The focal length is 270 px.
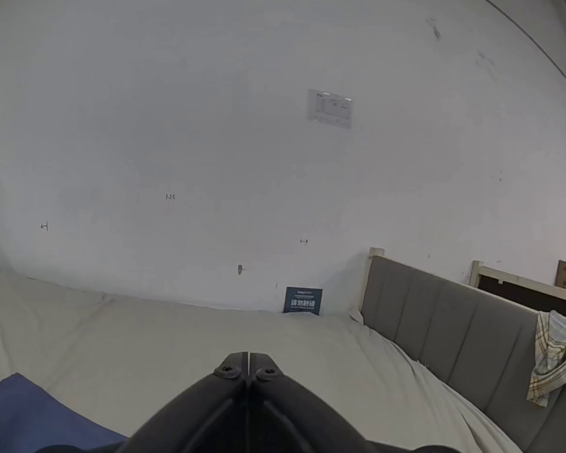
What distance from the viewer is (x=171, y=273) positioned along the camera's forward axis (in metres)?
1.124

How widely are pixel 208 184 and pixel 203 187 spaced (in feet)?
0.071

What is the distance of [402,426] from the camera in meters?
0.474

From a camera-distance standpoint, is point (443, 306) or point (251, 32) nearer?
point (443, 306)

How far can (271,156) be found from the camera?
1.193 metres

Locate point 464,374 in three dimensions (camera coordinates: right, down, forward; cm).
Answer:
(48.7, 37.2, 55.3)

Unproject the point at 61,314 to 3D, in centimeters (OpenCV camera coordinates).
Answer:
(-75.3, 29.8, 70.0)

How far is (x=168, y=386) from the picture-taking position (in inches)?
20.83

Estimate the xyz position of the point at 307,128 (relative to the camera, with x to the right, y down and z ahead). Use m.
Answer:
(0.118, -0.449, 1.220)

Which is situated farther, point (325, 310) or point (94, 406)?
point (325, 310)

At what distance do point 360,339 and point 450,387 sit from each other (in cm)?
41.0

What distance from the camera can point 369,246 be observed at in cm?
131.8

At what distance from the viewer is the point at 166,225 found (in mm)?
1111

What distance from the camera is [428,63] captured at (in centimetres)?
135.8

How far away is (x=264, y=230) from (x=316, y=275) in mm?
327

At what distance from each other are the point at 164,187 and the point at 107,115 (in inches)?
18.04

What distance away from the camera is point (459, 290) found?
2.210 feet

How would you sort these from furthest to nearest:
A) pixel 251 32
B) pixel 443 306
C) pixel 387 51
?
pixel 387 51
pixel 251 32
pixel 443 306

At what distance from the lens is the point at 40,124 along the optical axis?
935 mm

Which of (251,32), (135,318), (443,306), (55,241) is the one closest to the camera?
(443,306)

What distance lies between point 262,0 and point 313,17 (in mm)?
283

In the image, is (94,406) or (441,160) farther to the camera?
(441,160)

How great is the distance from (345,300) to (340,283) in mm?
100
